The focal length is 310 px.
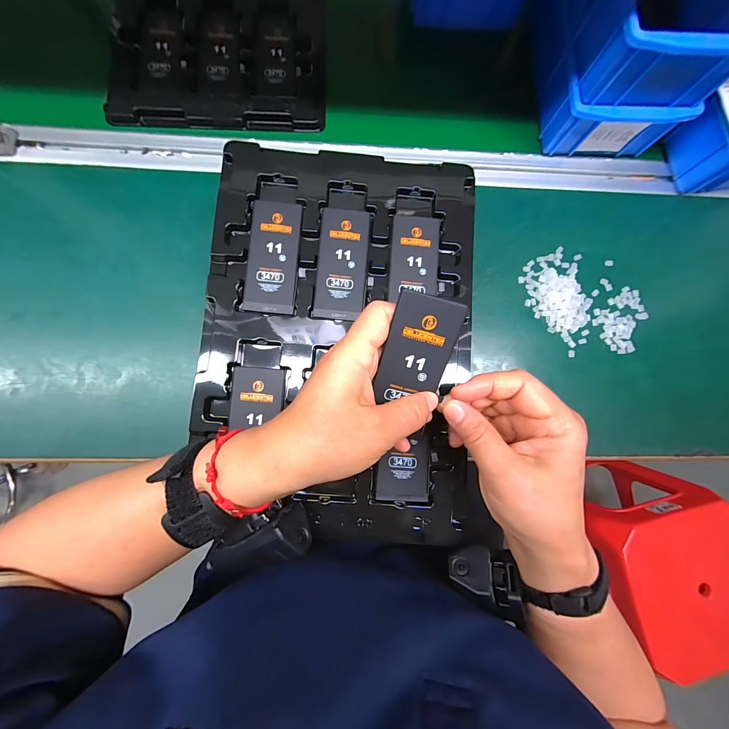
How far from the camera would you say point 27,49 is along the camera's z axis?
1.239 ft

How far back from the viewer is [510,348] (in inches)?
13.19

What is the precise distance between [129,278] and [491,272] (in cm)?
37.6

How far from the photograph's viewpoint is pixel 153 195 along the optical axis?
32.6cm

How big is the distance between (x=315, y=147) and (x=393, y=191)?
0.259 ft

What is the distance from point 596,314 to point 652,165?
0.671 feet

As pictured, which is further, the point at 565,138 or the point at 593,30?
the point at 565,138

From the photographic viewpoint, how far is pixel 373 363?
0.190 metres

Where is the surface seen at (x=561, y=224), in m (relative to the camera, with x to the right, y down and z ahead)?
(0.220, -0.157, 0.351)

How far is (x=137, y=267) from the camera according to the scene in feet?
1.051

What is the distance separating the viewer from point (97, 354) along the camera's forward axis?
0.305 meters

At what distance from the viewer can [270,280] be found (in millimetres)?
272

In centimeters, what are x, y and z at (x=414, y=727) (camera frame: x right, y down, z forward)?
(2.4, 17.5, 15.1)

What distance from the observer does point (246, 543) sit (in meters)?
0.211

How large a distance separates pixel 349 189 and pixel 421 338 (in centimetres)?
17.3

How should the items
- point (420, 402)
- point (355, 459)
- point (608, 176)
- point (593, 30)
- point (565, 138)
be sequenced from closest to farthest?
point (355, 459)
point (420, 402)
point (593, 30)
point (565, 138)
point (608, 176)

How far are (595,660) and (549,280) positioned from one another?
0.323 meters

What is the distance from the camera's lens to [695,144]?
33.6 cm

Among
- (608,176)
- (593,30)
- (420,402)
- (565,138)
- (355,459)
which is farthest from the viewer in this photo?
(608,176)

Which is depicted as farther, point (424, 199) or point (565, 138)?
point (565, 138)

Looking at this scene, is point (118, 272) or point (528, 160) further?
point (528, 160)

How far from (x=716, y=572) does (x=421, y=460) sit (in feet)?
2.425

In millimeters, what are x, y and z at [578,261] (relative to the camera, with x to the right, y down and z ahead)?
(235, -113, 346)
